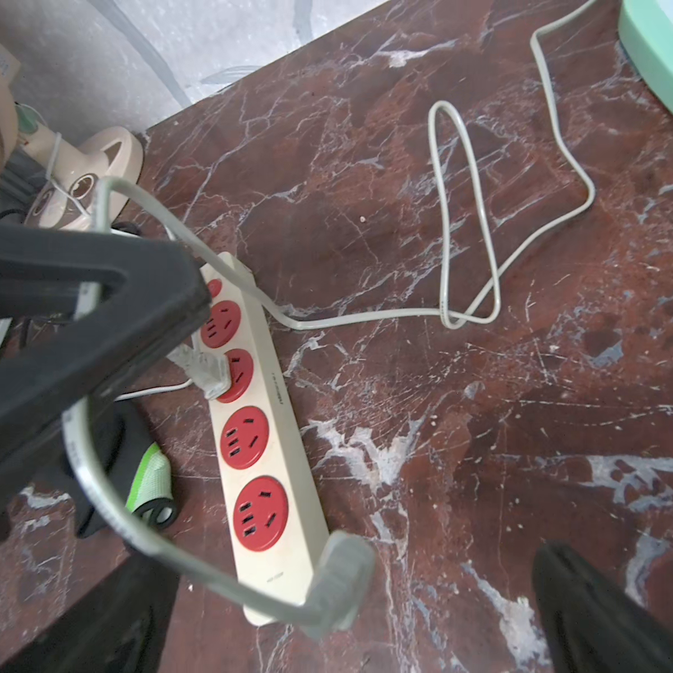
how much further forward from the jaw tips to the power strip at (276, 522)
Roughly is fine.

approx. 8cm

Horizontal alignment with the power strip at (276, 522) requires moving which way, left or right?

left

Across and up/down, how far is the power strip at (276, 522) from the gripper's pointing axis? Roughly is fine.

left by 4cm and down by 9cm

